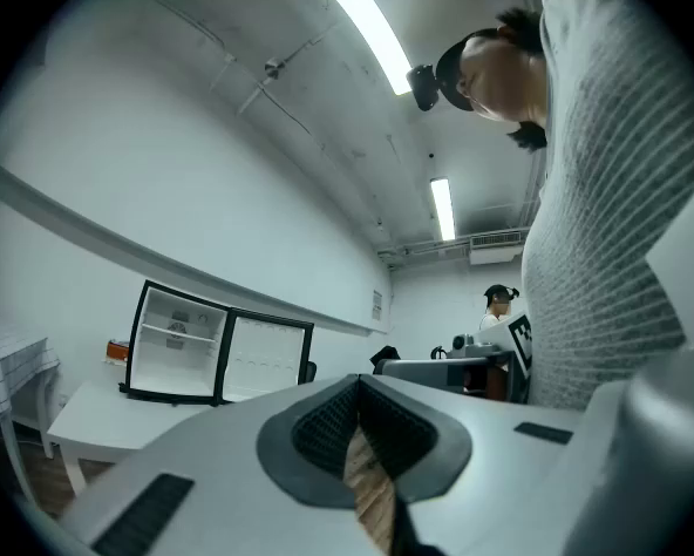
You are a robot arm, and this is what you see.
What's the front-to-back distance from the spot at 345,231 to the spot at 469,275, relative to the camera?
50 centimeters
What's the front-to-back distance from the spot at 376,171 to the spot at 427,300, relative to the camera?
136 centimeters
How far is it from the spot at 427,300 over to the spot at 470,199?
226 centimeters
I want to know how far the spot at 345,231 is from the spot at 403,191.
117 centimeters
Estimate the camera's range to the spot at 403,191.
264 centimeters
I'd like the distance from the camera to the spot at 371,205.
271 centimeters
